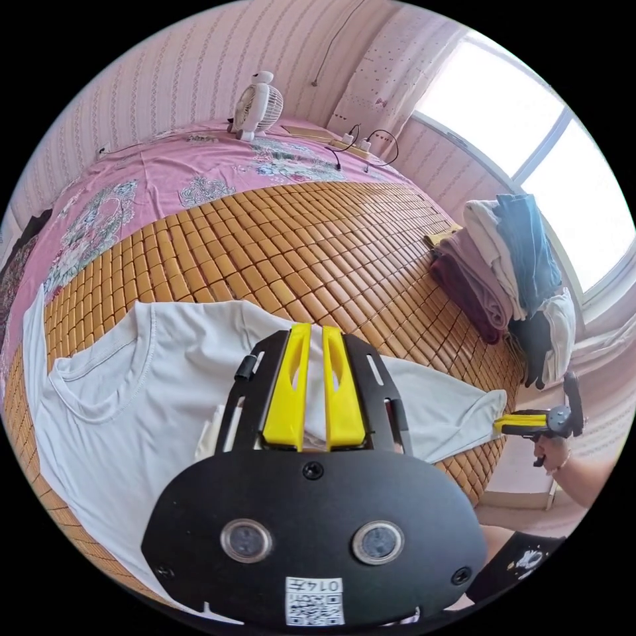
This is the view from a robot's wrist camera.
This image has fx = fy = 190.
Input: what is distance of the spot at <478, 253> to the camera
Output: 40.0 cm or so.
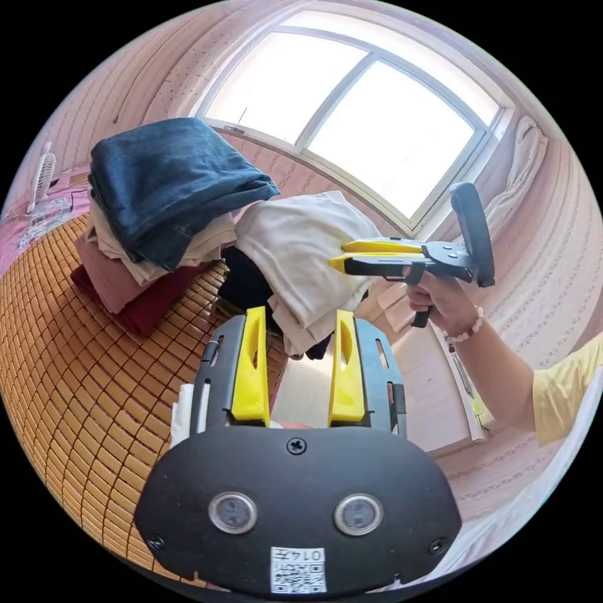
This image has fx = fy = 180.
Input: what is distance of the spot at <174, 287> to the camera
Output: 30.5 cm or so.
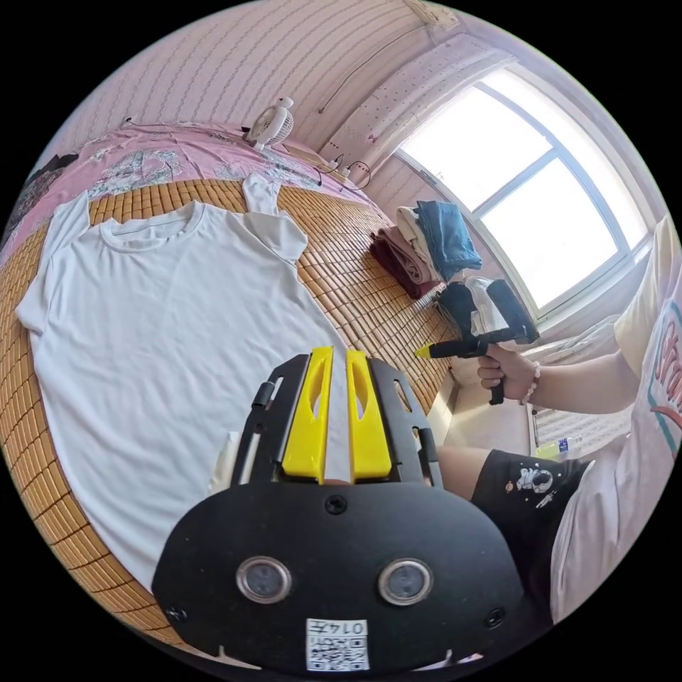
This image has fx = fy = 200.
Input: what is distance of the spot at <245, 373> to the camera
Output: 31.7 cm or so.
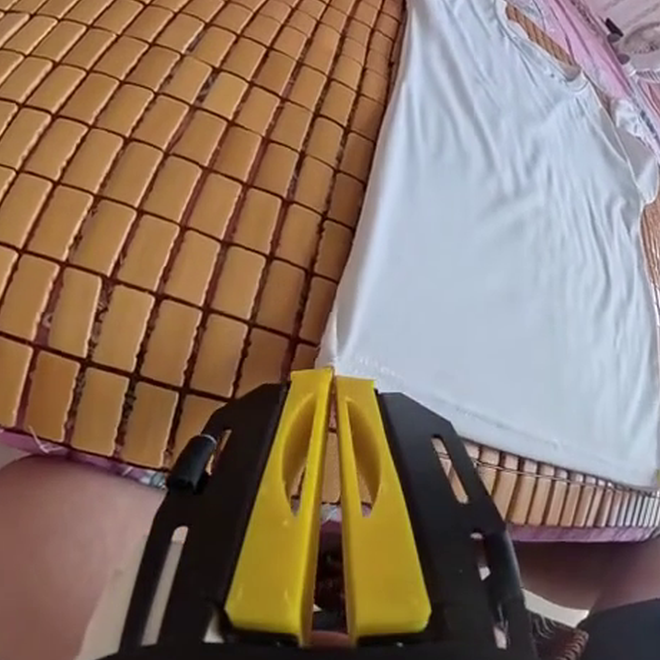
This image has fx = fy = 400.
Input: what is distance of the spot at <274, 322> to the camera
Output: 24.7 cm or so.
